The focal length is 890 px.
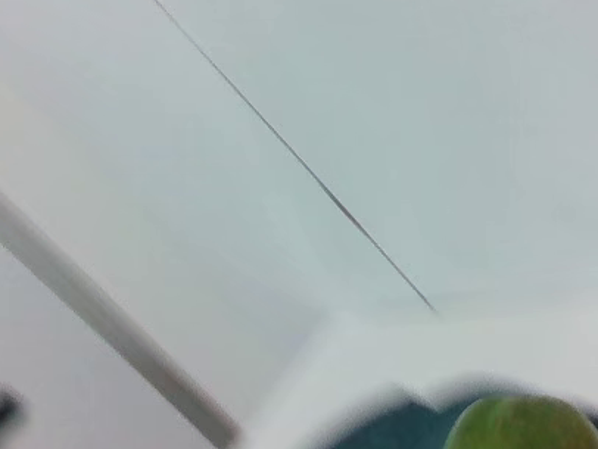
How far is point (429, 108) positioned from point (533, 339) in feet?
0.790

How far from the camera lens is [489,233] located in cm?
68.3

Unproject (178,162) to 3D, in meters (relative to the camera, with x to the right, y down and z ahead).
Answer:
(-0.121, -0.063, 0.902)

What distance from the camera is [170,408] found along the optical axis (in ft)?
4.727

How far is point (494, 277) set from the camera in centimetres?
73.4

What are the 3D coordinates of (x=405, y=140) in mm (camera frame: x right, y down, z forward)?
(78, -62, 652)

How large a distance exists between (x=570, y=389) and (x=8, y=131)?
30.07 inches

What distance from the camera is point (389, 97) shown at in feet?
2.052

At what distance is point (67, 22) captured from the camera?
32.24 inches

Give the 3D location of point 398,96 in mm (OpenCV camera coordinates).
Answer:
(69, -89, 618)

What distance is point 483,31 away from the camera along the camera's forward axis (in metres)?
0.526

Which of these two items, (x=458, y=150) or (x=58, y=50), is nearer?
(x=458, y=150)

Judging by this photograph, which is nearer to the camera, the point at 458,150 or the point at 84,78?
the point at 458,150

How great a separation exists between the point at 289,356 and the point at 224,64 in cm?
50.2

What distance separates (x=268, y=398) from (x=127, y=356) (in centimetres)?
28.3

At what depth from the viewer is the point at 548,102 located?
21.24 inches

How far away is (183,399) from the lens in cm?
143.4

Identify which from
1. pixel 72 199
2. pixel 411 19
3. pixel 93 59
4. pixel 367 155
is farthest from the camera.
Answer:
pixel 72 199

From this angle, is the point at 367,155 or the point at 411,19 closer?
the point at 411,19

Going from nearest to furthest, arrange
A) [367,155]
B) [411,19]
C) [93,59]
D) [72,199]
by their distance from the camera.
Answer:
[411,19] < [367,155] < [93,59] < [72,199]

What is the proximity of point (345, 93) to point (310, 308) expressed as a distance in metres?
0.379

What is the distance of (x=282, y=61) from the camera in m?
0.667

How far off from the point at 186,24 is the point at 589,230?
1.132ft
